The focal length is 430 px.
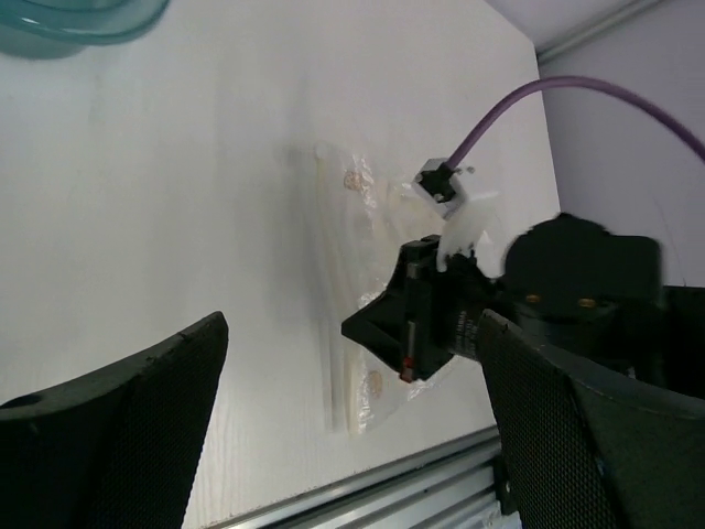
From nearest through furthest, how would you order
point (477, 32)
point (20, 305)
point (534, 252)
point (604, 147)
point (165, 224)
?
point (534, 252) < point (20, 305) < point (165, 224) < point (477, 32) < point (604, 147)

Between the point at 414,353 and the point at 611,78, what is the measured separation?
0.819 metres

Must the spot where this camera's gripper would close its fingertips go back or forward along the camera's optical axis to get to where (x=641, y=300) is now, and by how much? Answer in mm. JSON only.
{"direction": "forward", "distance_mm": 38}

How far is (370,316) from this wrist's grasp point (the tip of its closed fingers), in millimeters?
193

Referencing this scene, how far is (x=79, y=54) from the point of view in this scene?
30.0 centimetres

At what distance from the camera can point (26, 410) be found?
67 millimetres

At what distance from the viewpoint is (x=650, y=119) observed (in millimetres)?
780

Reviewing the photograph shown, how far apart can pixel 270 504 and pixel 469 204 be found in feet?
0.908

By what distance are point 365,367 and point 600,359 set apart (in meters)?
0.252

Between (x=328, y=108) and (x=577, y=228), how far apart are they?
12.33 inches

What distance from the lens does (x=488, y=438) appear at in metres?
0.549

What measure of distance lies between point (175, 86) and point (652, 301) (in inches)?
13.98

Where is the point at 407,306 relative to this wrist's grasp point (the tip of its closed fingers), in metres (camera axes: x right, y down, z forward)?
(0.037, 0.009, 0.145)

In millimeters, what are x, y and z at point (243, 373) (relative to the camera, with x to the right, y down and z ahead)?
(-90, 84, 344)

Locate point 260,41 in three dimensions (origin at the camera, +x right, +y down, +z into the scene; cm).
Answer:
(-9.1, -21.5, 40.6)

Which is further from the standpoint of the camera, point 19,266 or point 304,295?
point 304,295

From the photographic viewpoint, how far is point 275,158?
0.397m

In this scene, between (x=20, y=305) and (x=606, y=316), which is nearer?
(x=606, y=316)

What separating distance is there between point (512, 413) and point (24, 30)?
28.2 centimetres

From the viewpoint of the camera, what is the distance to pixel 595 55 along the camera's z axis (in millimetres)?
855

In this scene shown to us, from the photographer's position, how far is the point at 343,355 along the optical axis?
16.26 inches

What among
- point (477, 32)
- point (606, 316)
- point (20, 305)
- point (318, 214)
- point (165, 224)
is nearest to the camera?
point (606, 316)

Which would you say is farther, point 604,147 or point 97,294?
point 604,147

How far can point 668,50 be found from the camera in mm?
763

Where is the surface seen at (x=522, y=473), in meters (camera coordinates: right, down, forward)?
(0.042, 0.052, 0.108)

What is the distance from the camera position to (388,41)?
541mm

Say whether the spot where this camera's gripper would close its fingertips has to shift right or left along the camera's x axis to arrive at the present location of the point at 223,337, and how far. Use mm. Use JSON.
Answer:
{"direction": "left", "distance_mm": 43}
